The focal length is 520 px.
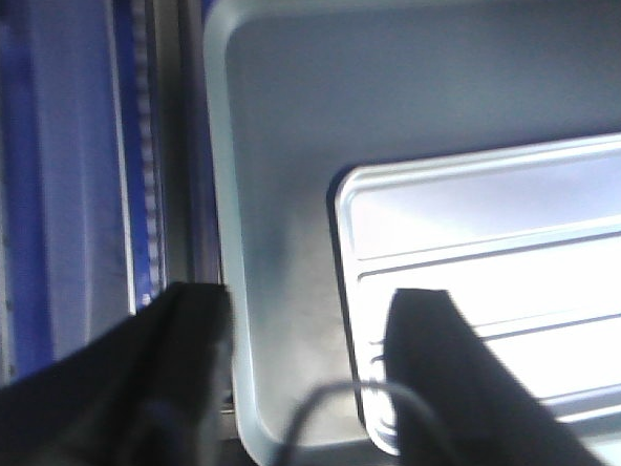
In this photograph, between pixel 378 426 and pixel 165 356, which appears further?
pixel 378 426

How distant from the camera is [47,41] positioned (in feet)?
0.786

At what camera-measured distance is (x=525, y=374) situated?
0.265m

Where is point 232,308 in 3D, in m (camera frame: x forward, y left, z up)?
(0.111, 0.017, -0.016)

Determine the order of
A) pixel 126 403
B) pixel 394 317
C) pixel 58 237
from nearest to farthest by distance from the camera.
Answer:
pixel 126 403, pixel 394 317, pixel 58 237

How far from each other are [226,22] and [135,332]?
0.214 metres

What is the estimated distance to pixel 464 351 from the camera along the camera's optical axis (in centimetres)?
9.0

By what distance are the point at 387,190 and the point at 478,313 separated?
77mm

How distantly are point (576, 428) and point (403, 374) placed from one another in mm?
219

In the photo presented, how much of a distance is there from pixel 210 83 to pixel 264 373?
0.486 feet

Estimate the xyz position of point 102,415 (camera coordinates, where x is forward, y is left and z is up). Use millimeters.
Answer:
(67, 27, -23)

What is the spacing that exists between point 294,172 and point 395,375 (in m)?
0.178

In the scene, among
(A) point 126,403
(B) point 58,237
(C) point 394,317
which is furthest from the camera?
(B) point 58,237

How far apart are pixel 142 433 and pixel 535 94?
0.273 meters

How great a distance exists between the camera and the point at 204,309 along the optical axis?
0.099m

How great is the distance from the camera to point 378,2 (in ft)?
0.906

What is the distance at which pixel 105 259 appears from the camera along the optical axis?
243mm

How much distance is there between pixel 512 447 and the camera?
2.69 inches

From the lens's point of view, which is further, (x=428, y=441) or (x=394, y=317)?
(x=394, y=317)

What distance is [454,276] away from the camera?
0.265m

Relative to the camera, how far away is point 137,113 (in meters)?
0.255

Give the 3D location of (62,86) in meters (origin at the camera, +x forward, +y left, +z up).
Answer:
(0.241, 0.118, 0.069)
